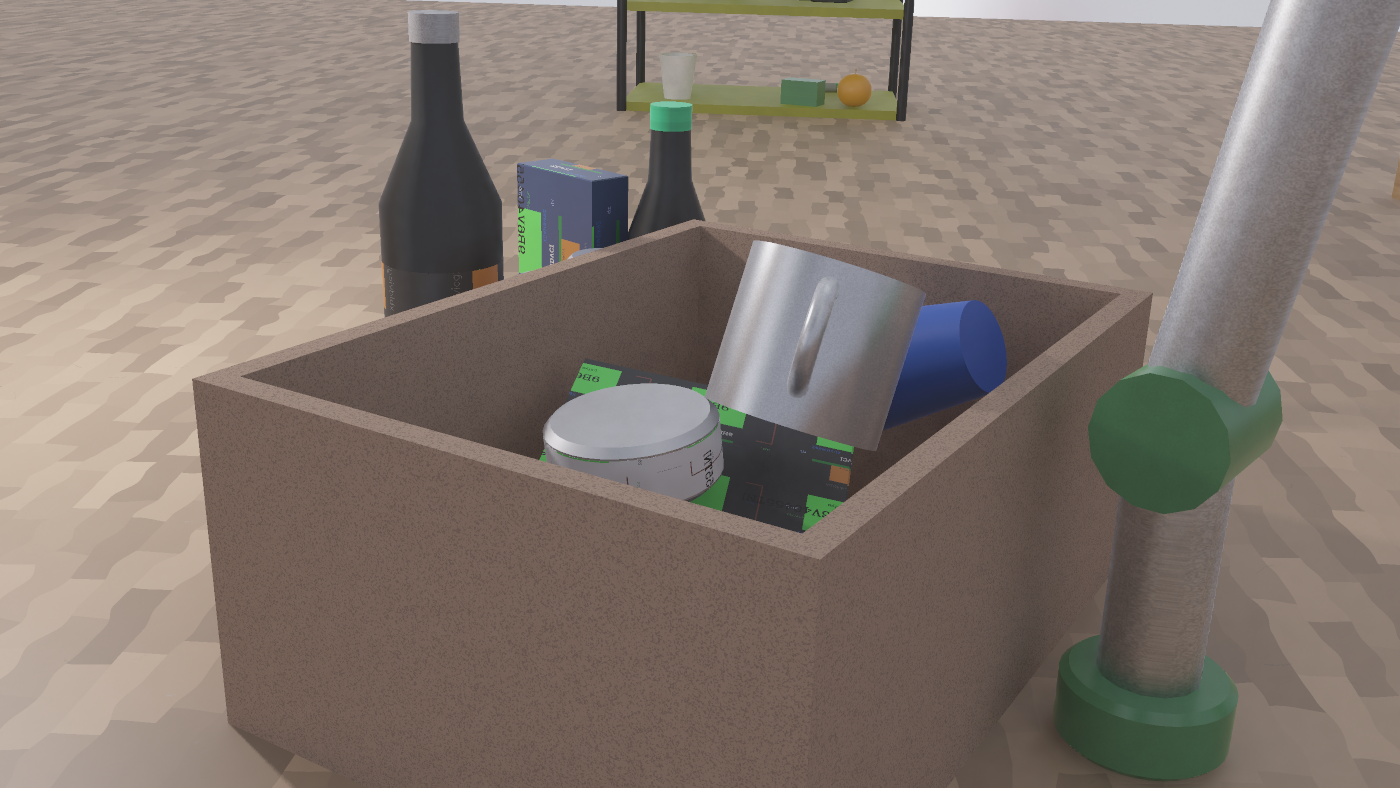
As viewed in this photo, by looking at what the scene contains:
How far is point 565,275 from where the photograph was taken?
0.775 metres

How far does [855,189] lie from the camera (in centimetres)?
190.3

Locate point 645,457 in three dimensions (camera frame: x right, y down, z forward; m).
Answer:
(-0.025, 0.029, 0.621)

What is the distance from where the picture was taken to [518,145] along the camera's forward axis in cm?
217.6

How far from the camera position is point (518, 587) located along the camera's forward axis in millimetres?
514

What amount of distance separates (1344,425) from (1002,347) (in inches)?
17.77

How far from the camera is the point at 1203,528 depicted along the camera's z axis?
59.0 centimetres

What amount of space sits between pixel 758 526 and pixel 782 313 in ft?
0.656

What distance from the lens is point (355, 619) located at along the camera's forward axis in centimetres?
57.0

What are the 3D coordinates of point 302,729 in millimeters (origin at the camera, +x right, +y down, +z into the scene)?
(-177, 149, 612)

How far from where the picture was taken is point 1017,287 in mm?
785

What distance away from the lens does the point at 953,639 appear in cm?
57.3

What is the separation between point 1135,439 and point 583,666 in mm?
251

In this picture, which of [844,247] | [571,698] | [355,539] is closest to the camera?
[571,698]

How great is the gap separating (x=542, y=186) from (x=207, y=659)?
1.520 feet

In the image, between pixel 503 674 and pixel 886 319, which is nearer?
pixel 503 674
